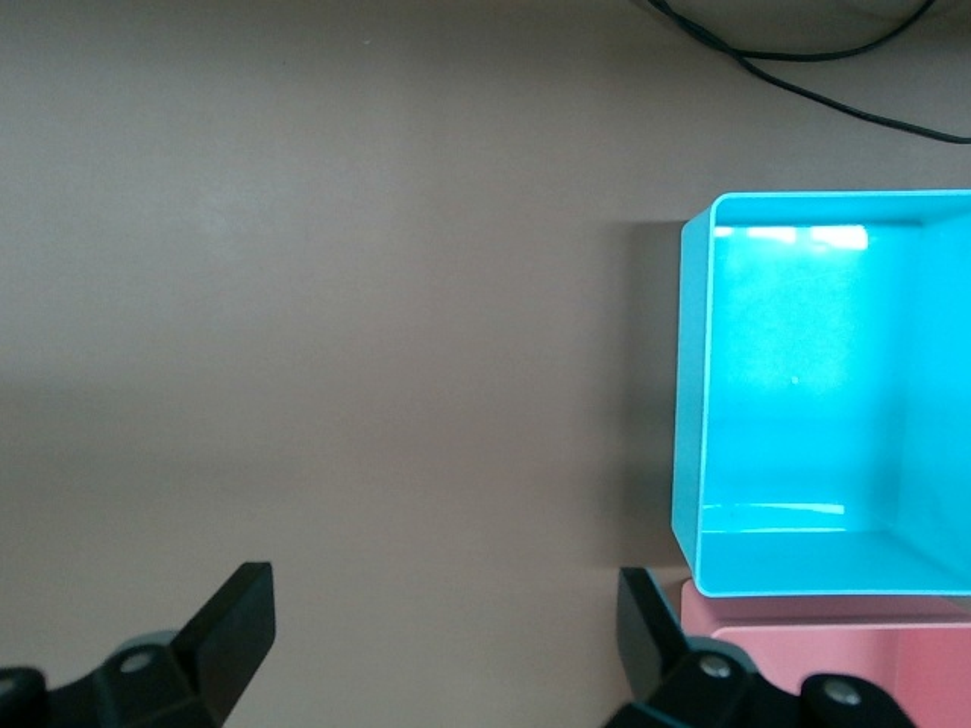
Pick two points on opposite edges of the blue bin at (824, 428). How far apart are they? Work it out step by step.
Real size ≈ 32.0 cm
Edge pixels: (821, 193), (821, 593)
Apparent size = 593 - 193 = 400 px
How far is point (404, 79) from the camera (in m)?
0.511
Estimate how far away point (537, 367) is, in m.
0.547
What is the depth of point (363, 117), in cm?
51.6
